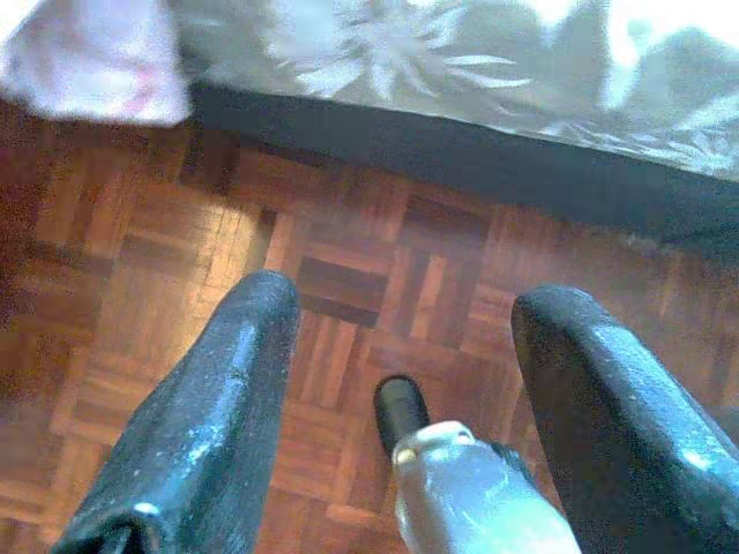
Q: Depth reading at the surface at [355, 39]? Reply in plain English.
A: From the look of it, the surface at [355, 39] is 0.348m from the camera.
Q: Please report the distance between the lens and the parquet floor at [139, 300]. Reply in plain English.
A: The parquet floor at [139, 300] has a depth from the camera of 0.669m.
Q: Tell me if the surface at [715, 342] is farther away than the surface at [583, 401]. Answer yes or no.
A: Yes.
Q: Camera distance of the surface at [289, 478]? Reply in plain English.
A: The distance from the camera to the surface at [289, 478] is 0.666m.
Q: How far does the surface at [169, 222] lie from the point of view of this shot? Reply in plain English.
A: The distance from the camera to the surface at [169, 222] is 0.676m.
